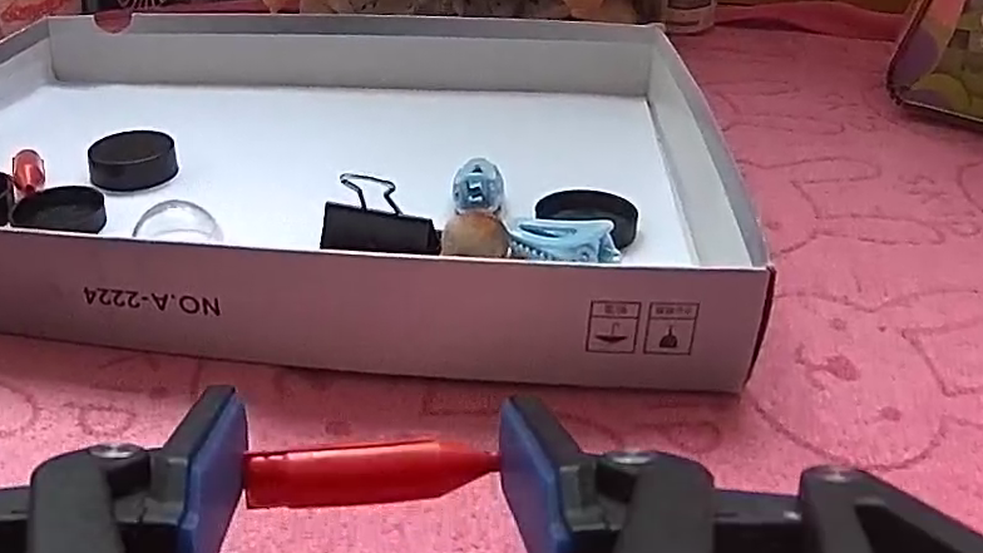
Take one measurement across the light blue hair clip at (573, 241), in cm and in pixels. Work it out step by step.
Actual size ≈ 3.1 cm
Edges: (510, 240), (613, 242)
Size in the image = √((613 - 510)² + (242 - 240)²) = 103 px
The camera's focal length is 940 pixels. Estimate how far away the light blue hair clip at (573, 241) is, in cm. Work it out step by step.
Depth = focal length × actual size / size in the image = 940 × 3.1 / 103 = 28.3 cm
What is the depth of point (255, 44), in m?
0.445
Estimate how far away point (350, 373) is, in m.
0.236
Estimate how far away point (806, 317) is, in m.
0.251
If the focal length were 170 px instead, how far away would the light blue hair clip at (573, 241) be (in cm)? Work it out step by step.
Depth = focal length × actual size / size in the image = 170 × 3.1 / 103 = 5.1 cm
